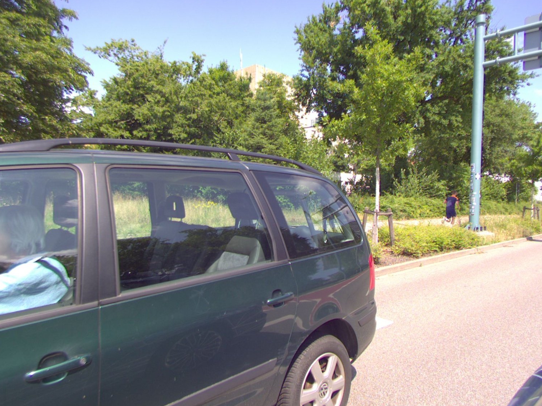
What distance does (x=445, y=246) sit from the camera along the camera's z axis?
10299 mm

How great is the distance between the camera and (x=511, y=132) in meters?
34.0

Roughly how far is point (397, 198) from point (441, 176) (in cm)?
774

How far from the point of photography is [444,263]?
336 inches

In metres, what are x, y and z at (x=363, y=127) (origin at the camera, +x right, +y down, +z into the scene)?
(2.24, -1.77, 8.85)

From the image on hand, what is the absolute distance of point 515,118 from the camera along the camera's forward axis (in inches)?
1315

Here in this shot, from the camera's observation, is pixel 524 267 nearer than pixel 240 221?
No

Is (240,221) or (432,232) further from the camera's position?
(432,232)

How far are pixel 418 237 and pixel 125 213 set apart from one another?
876 centimetres

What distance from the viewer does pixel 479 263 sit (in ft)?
28.6

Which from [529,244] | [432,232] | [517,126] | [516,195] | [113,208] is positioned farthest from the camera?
[516,195]

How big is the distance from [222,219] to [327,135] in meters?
7.24

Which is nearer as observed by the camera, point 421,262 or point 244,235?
point 244,235

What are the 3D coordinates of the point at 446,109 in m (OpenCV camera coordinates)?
(11.46, -5.89, 23.87)

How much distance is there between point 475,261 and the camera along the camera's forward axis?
8.89 m

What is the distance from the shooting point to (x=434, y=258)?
8854 millimetres

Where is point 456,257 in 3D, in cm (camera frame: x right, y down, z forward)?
(476, 137, 947)

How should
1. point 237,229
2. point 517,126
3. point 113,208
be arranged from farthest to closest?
1. point 517,126
2. point 237,229
3. point 113,208

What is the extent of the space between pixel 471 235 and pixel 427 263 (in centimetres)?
373

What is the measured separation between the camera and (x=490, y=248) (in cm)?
1131

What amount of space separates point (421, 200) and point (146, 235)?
74.4 feet

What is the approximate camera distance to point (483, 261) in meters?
8.98

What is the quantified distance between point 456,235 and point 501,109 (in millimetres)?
29770
